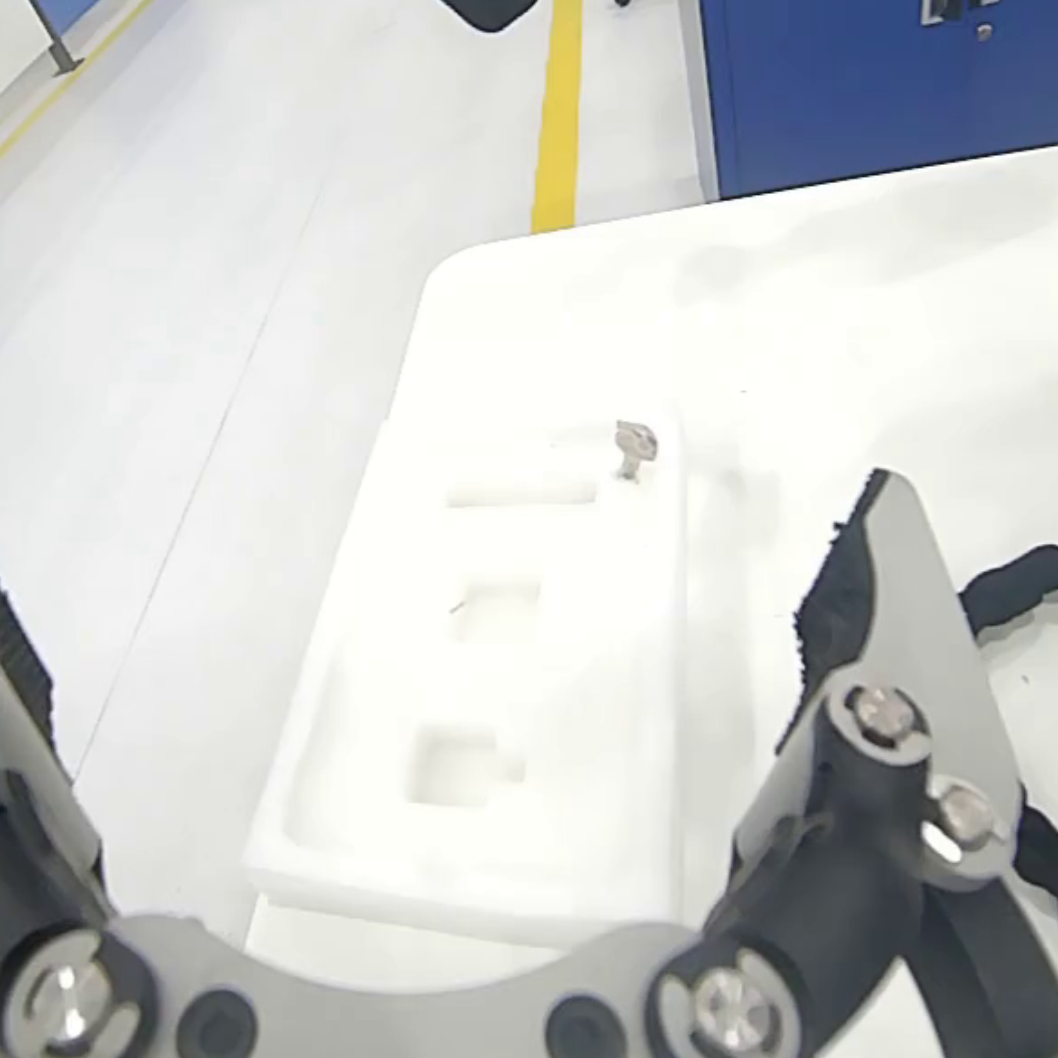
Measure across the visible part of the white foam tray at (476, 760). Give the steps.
True size ≈ 20.0 cm
Opposite edges: (302, 668), (680, 675)
Apparent size = √((680 − 302)² + (675 − 668)²) = 378 px
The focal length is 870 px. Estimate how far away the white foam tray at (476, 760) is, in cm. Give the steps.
Depth = focal length × true size / apparent size = 870 × 20.0 / 378 = 46.0 cm
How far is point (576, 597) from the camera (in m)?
0.467
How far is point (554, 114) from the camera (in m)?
2.247
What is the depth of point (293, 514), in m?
1.525
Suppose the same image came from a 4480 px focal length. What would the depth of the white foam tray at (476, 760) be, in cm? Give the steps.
Depth = focal length × true size / apparent size = 4480 × 20.0 / 378 = 237.0 cm
